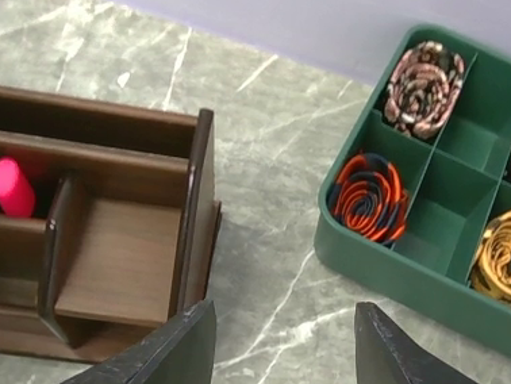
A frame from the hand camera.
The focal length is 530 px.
Quick check: fingertips to the brown organiser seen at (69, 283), along the approach axis, how far, in centimeters? Tell me briefly. Answer: About 10.6 centimetres.
Where does the brown organiser sit laterally compared with the fingertips, in centimeters? Tell me briefly. Answer: Roughly 13.5 centimetres left for the brown organiser.
What's the horizontal offset of the pink-capped marker seen at (10, 185) from the tool tip in this view, in centimeters? Tell me briefly. Answer: Close to 16.3 centimetres left.
If I'm looking through this camera, how far away is the pink-capped marker seen at (10, 185), in centimeters? Answer in a sentence. Answer: It's about 30.4 centimetres away.
